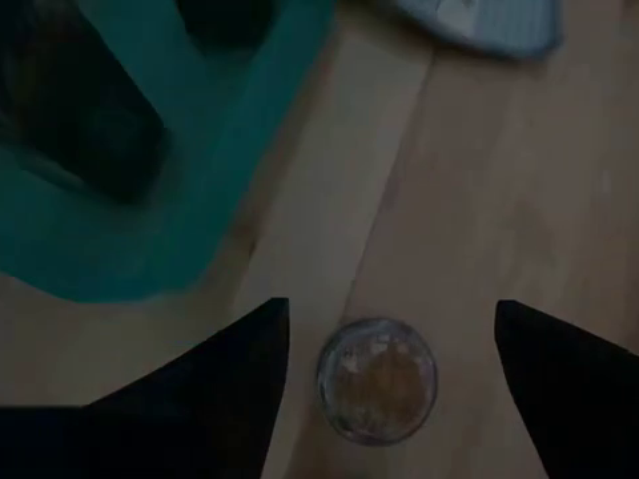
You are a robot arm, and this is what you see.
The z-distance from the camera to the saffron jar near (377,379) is 4.9 in.
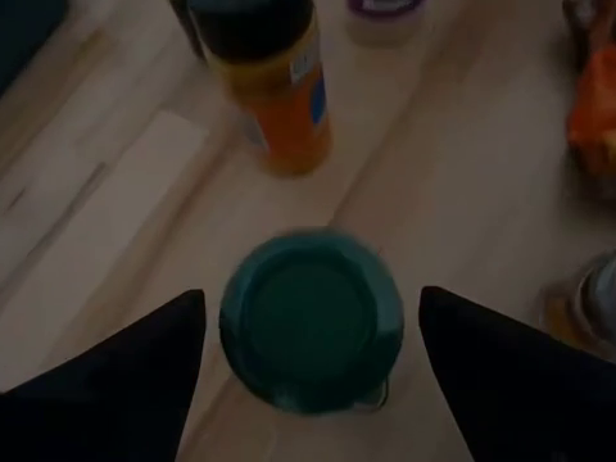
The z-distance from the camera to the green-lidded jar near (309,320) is 3.9 in.
